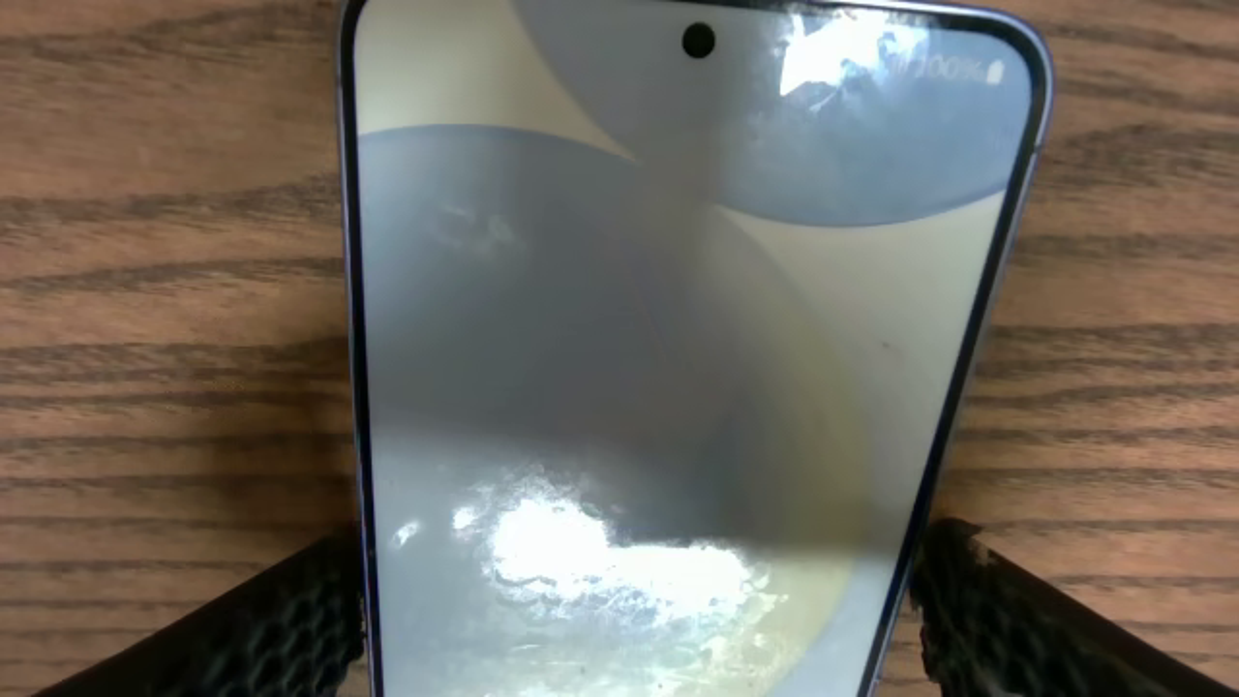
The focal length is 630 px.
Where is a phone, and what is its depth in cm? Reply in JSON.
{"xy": [686, 192], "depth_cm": 7.0}
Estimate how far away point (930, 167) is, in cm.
7.0
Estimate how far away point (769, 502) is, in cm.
8.4
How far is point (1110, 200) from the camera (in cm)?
7.7
